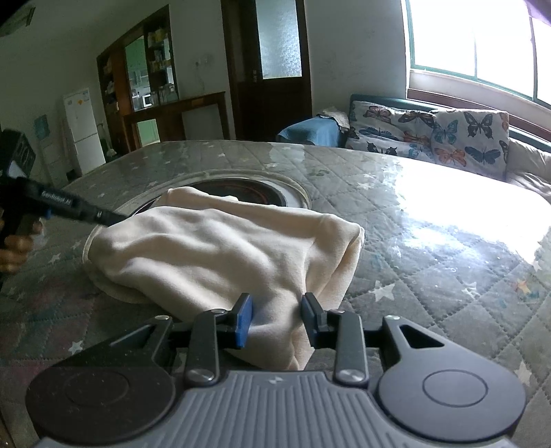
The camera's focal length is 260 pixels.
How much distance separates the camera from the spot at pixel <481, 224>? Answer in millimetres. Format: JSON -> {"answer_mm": 250}
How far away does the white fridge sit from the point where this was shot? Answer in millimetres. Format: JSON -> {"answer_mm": 2749}
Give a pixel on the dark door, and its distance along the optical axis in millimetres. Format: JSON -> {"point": [275, 69], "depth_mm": 2175}
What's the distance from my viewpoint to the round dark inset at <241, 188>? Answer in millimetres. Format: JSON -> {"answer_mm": 387}
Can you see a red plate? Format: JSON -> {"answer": false}
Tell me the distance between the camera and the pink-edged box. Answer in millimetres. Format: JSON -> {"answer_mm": null}
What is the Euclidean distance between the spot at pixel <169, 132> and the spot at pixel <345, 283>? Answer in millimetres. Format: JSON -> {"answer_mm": 3216}
